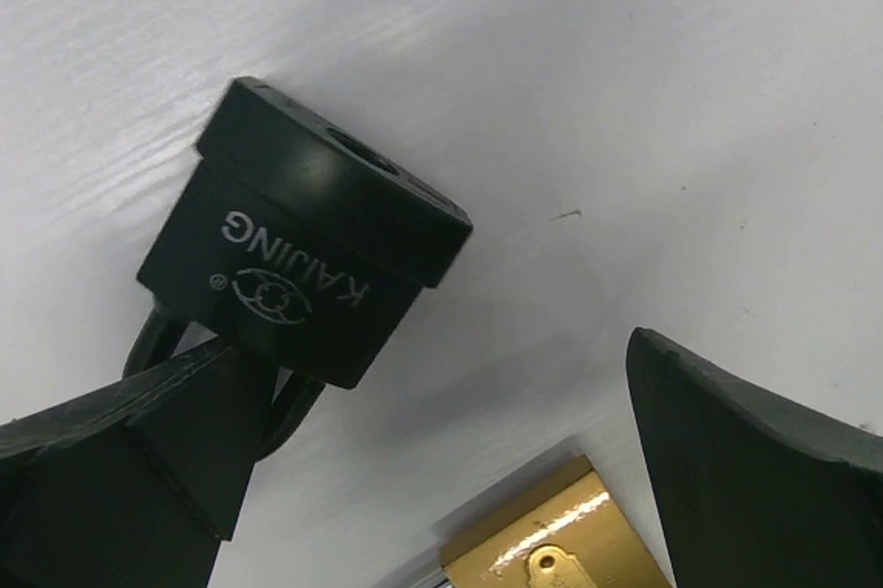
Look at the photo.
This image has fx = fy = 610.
The gap between the jaw tips and the black padlock is about 0.05 meters.
Compared with the jaws, the brass lock is off to the right.
Measured from the camera, the brass lock is 0.16 meters away.
